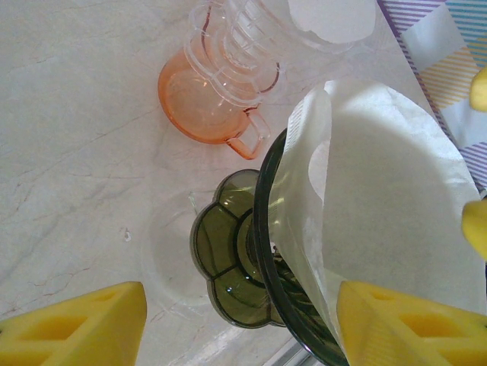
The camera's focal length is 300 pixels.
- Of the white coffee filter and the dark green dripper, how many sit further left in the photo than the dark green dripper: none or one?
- None
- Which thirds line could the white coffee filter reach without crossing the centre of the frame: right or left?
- Right
